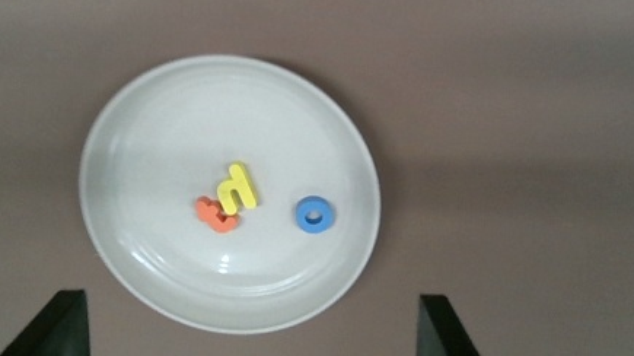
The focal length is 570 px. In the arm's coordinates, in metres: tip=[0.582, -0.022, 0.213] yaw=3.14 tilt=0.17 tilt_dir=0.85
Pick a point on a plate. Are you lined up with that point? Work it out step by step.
Plate: pixel (191, 115)
Going straight down, the gripper lands at: (311, 116)
Gap right in the picture ≈ -0.079 m
Gap up in the picture ≈ -0.002 m
Picture right, in the arm's axes = (cos(yaw), sin(yaw)) = (cos(3.14), sin(3.14)) = (-1.000, 0.002)
Picture up, in the arm's axes = (-sin(yaw), cos(yaw)) = (-0.002, -1.000)
Move = gap right · picture right + gap up · picture up = -0.079 · (-1.000, 0.002) + (-0.002) · (-0.002, -1.000) = (0.079, 0.002) m
New position = tip + move = (0.582, -0.022) + (0.079, 0.002) = (0.661, -0.020) m
Length of the move = √(0.079² + 0.002²) = 0.079 m
Lined up (within 0.02 m)? 0.079 ≥ 0.02, so no
